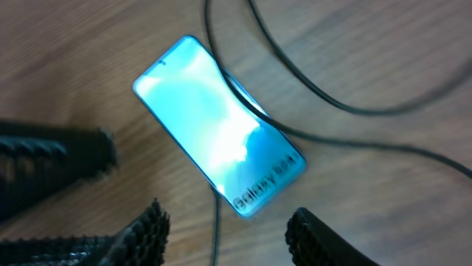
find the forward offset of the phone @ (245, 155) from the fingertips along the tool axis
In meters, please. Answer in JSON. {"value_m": 0.108}
